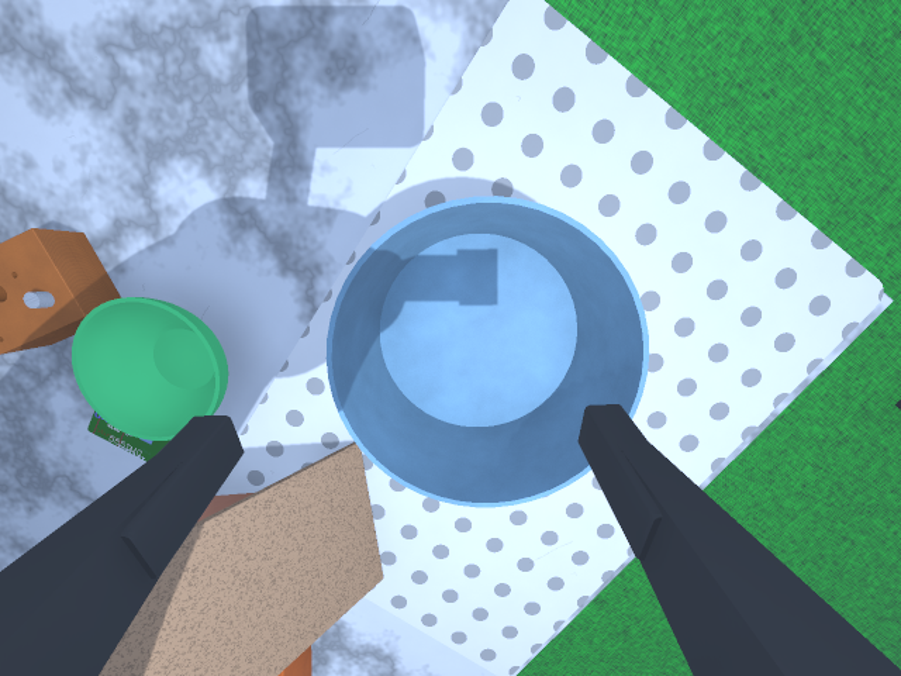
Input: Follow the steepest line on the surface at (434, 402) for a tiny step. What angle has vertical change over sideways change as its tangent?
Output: 0 deg.
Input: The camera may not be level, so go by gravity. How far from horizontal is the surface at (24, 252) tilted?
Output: 0 deg.
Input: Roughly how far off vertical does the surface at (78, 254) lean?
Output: 0 deg.
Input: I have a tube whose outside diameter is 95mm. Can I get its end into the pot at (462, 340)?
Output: Yes.
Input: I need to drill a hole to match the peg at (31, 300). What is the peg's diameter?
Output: 12mm.
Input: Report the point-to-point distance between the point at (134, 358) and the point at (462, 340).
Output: 283mm.
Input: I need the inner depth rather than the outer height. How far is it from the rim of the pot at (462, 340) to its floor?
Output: 90mm.
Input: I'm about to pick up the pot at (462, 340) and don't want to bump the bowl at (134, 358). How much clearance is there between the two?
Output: 111mm.
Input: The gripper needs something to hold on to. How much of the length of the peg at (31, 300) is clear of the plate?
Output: 9mm.
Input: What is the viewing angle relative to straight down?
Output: 12 deg.
